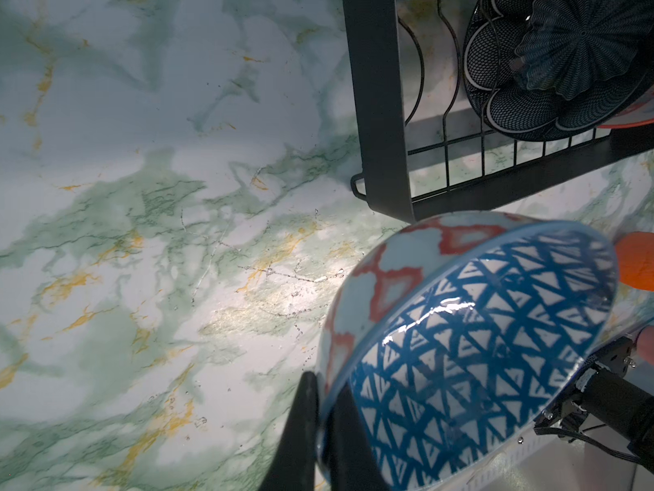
Which is farther out, the spot at pixel x=460, y=362 or the spot at pixel x=372, y=260? Reply in plain English. That would be the spot at pixel x=460, y=362.
What is the depth value of the spot at pixel x=1, y=380? No need to be exact. Reply in plain English. 6 inches.
So which is further, the spot at pixel x=245, y=15 or the spot at pixel x=582, y=252? Reply in plain English. My answer is the spot at pixel x=245, y=15.
What's the as-the-crow-flies distance from the spot at pixel x=1, y=380 to the spot at pixel x=245, y=15? No need to be exact. Reply in plain English. The distance is about 10 inches.
Could you check which is nearer to the camera, the spot at pixel x=115, y=120 or the spot at pixel x=277, y=245? Reply in plain English. The spot at pixel x=115, y=120.
So how far is the spot at pixel x=115, y=120 from the spot at pixel x=460, y=362? No need to be exact. Reply in plain English. The distance is about 9 inches.
